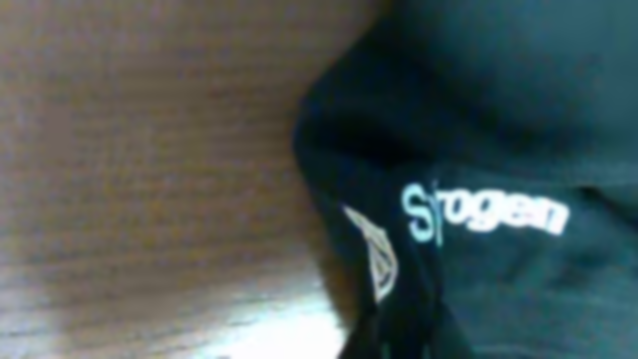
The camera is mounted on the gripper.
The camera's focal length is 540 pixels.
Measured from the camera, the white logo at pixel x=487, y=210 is 4.6 inches away.
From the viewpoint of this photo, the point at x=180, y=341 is 4.7 inches away.
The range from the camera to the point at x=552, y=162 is 4.7 inches.
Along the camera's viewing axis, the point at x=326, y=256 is 4.8 inches out.
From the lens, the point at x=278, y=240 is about 4.8 inches away.
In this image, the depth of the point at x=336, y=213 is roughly 4.4 inches.
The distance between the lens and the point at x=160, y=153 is 4.6 inches.
